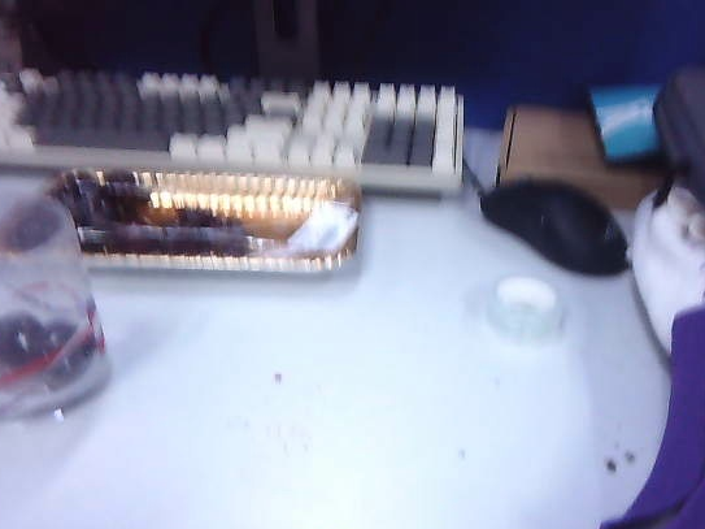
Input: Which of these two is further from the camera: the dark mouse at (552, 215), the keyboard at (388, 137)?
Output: That's the keyboard.
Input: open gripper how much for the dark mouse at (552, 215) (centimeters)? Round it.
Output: I'd say 5 centimeters.
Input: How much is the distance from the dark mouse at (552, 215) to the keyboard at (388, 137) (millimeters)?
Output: roughly 172 millimeters
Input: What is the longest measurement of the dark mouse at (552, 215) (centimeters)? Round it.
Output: That's around 11 centimeters.
